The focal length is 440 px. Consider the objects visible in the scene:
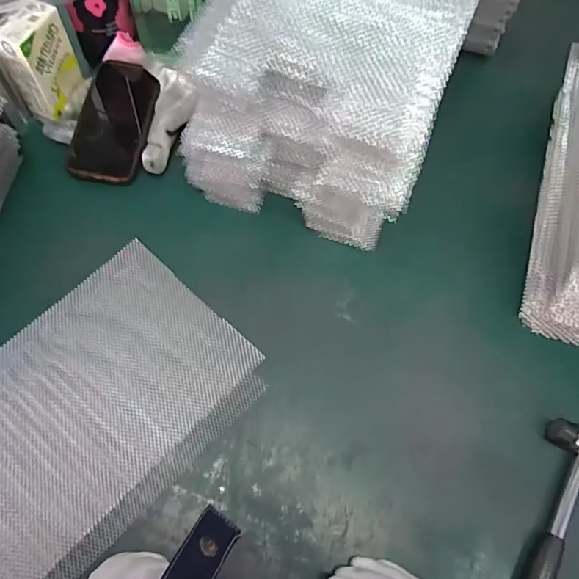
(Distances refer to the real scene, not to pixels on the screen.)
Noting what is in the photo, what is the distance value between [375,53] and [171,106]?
0.256 m

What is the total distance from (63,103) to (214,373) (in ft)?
1.229

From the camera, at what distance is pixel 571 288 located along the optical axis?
418mm

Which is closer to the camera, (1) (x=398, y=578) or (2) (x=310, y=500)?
(1) (x=398, y=578)

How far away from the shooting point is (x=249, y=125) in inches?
16.74

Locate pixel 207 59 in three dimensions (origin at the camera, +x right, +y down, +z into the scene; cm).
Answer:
(-6.8, -18.0, 37.7)

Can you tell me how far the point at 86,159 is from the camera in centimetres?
61.7

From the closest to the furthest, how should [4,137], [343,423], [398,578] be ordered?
1. [398,578]
2. [343,423]
3. [4,137]

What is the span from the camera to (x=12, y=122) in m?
0.524

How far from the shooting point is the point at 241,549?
13.69 inches

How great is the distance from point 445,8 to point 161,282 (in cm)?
33.9

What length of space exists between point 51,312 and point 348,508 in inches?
13.72

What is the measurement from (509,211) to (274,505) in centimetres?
42.4

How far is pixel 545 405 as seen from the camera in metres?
0.439

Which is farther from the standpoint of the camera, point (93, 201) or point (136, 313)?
point (93, 201)

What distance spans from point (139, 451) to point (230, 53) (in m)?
0.349

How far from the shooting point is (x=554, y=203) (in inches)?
19.93

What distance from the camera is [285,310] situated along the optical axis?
46.6 centimetres

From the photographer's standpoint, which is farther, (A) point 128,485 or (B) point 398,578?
(A) point 128,485

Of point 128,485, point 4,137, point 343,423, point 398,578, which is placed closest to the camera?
point 398,578

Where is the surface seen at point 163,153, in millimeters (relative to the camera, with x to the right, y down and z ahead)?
(-152, -156, 534)

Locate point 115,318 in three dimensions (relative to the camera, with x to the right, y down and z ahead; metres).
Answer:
(-0.177, 0.031, 0.428)

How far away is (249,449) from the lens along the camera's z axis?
1.284 ft
